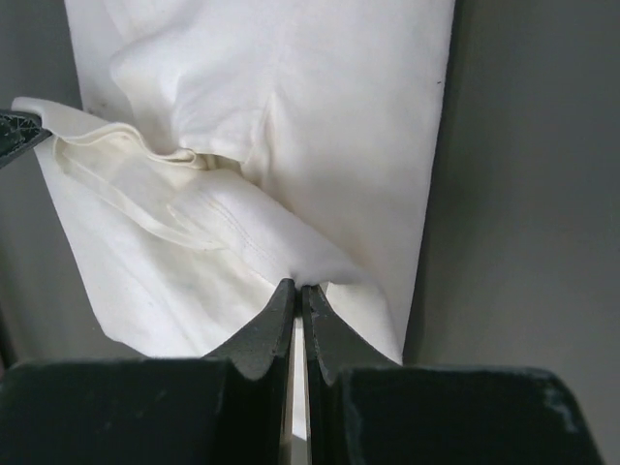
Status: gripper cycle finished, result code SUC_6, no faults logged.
**Question:** Which would the camera see as farther away: the surface at <146, 140> or the cream t-shirt @ <320, 97>? Answer in a sentence.
**Answer:** In terms of distance to the camera, between the surface at <146, 140> and the cream t-shirt @ <320, 97> the larger belongs to the surface at <146, 140>.

**Question:** The surface at <162, 236> and the surface at <96, 294>: which is further from the camera? Answer in a sentence.
**Answer:** Comparing the surface at <96, 294> and the surface at <162, 236>, the more distant object is the surface at <96, 294>.

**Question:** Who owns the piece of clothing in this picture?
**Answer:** The photo doesn't show who owns it, so I can't tell.

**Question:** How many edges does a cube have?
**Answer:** Twelve edges

**Question:** camera to the surface at <60, 273> distance pls
Use metres. Answer in a sentence.
**Answer:** Measured from the camera, the surface at <60, 273> is 0.378 metres away.

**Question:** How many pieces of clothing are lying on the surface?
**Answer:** There is one piece of clothing.

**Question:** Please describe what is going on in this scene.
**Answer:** A pale cloth garment lies rumpled and partly folded on a dark grey surface. The black tips of a gripper meet at the fabric from the bottom of the view, and another dark object touches the cloth at the left edge.

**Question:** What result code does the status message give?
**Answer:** SUC_6

